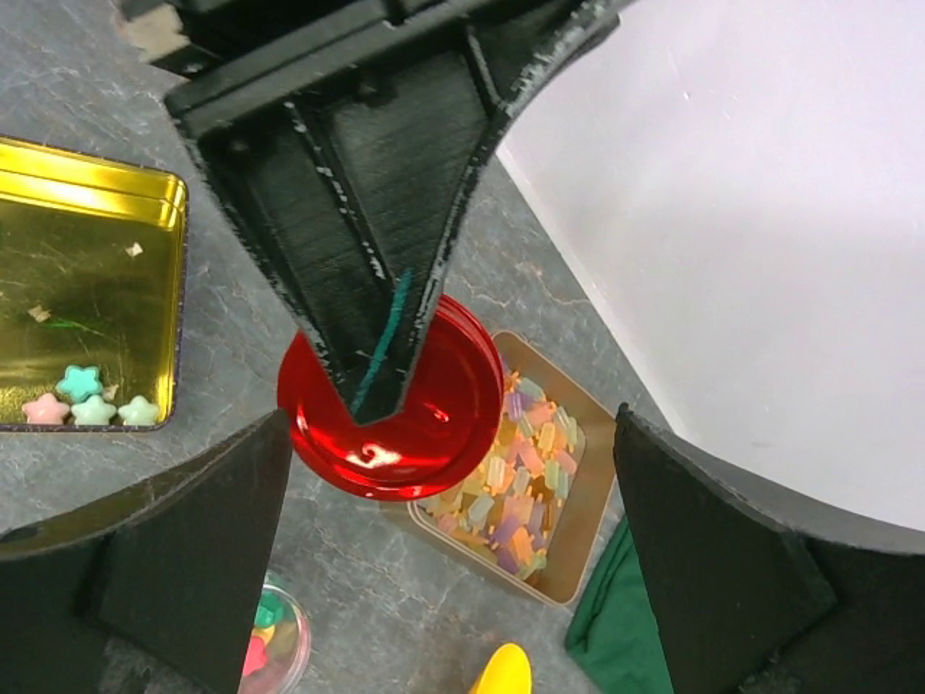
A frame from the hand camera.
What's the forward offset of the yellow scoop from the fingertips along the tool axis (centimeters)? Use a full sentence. Only counting the approach direction, the yellow scoop is forward of the fingertip plane by 1.4 cm.
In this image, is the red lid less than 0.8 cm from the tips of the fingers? Nope
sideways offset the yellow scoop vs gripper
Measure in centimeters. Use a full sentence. The horizontal offset in the image from the tool tip to the yellow scoop is 4.1 cm to the right.
